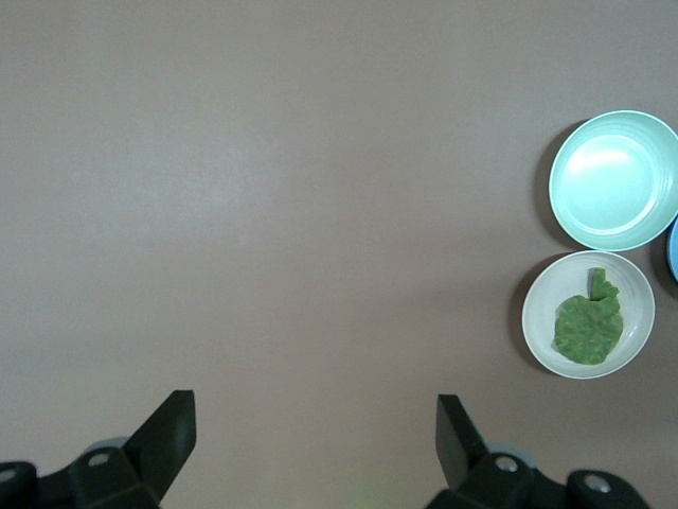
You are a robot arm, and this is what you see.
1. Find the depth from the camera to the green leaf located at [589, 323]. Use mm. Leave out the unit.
623
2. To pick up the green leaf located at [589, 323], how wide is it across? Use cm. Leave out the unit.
11.5
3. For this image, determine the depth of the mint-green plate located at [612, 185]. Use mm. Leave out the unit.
600
